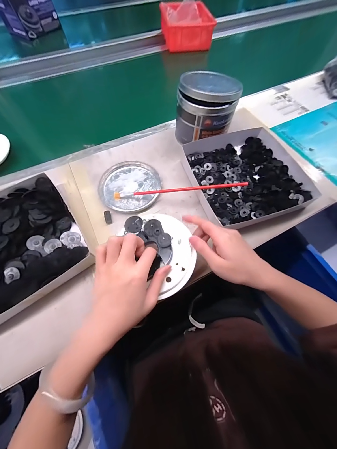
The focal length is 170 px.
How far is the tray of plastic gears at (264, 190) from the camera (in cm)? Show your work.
Endpoints: (199, 201), (301, 167)
Physical size ~ 22.5 cm
Size in the image = sqrt((301 - 199)**2 + (201 - 167)**2) = 108 px
Distance = focal length * physical size / size in the image = 170 * 22.5 / 108 = 35.4 cm
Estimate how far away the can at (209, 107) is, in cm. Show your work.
Endpoints: (196, 70), (196, 140)
Physical size ~ 15.6 cm
Size in the image = 140 - 70 = 70 px
Distance = focal length * physical size / size in the image = 170 * 15.6 / 70 = 37.9 cm
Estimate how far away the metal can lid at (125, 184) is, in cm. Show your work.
Endpoints: (98, 187), (161, 187)
Physical size ~ 13.6 cm
Size in the image = 161 - 98 = 63 px
Distance = focal length * physical size / size in the image = 170 * 13.6 / 63 = 36.7 cm
